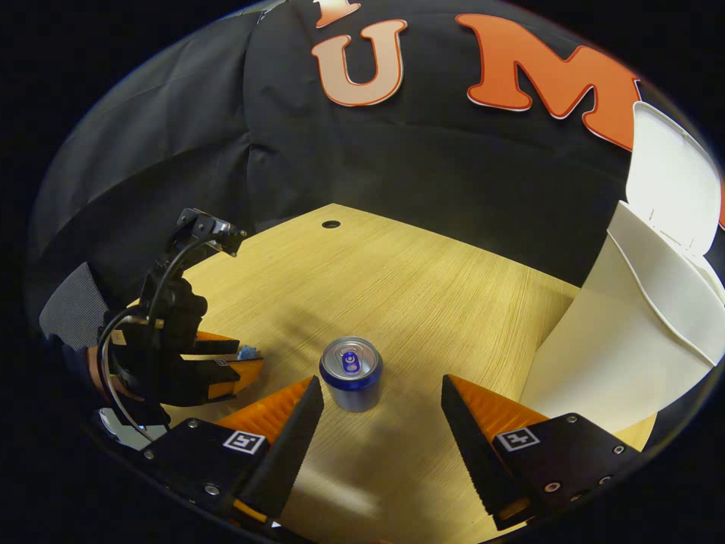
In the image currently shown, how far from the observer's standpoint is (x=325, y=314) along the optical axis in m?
0.377

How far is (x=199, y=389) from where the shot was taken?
0.160 meters

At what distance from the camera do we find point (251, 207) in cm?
87.3

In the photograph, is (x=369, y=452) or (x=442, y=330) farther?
(x=442, y=330)

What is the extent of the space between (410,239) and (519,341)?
368 millimetres

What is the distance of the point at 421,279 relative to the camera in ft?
1.467

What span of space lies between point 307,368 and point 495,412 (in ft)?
0.847

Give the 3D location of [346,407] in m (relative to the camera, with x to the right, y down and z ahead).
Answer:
(-0.020, 0.168, 0.226)

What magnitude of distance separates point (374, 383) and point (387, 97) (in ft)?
2.063

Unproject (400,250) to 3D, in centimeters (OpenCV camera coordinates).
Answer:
(8.5, -5.5, 53.2)

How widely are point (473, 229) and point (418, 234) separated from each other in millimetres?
144

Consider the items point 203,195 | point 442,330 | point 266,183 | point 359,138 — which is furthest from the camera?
point 266,183

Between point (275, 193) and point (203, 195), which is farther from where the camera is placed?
point (275, 193)

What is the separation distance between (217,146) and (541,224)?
998mm

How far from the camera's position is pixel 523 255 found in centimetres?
45.3

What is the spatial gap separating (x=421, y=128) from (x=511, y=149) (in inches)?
7.97

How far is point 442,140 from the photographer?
0.419 m

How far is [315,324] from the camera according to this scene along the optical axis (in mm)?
359

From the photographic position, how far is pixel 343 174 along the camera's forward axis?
0.673m

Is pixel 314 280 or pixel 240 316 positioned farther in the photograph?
pixel 314 280

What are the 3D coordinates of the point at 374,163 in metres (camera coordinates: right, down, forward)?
(0.027, -0.322, 0.576)

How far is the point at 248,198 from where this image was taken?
856 mm

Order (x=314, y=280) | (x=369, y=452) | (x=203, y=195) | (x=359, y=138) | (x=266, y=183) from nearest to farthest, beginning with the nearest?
(x=369, y=452), (x=314, y=280), (x=359, y=138), (x=203, y=195), (x=266, y=183)
